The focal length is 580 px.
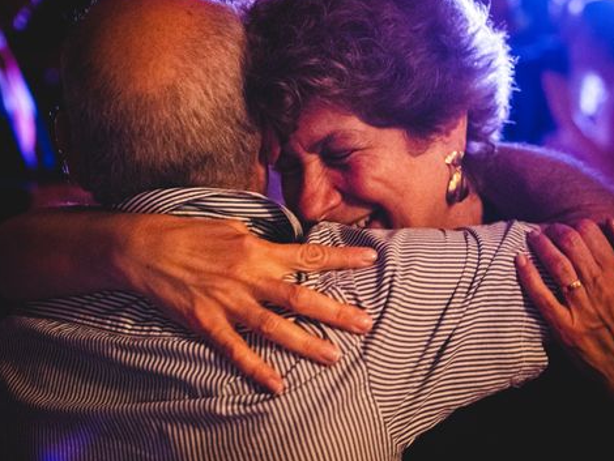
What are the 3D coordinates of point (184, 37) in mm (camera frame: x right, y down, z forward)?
(-256, -405, 1202)

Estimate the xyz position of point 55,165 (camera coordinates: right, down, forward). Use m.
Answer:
(-1.66, -0.43, 3.82)

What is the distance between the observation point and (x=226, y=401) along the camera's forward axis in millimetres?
985

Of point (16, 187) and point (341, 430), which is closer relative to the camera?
point (341, 430)

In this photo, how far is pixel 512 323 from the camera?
1.13m

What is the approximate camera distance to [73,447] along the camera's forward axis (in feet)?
3.60

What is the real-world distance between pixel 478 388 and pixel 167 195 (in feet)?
2.42

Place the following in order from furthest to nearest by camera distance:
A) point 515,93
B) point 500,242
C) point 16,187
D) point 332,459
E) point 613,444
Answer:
point 515,93 → point 16,187 → point 613,444 → point 500,242 → point 332,459

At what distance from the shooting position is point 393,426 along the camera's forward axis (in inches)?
40.2

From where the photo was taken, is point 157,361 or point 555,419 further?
point 555,419

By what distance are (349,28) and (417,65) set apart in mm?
211

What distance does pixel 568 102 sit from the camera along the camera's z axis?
3637 mm

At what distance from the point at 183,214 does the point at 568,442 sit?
1.01m

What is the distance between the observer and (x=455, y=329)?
107cm

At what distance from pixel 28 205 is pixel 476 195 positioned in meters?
2.20

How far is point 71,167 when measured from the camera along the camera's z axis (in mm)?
1420

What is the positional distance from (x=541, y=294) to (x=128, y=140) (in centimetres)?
89

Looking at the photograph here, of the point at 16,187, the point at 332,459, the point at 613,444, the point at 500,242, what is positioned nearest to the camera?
the point at 332,459

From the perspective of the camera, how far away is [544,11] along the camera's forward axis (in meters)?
8.96

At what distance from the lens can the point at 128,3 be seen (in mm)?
1234

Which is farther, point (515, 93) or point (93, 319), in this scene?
point (515, 93)

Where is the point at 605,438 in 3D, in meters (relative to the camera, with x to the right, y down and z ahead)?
(0.70, 0.49, 1.37)

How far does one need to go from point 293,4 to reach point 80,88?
2.10ft
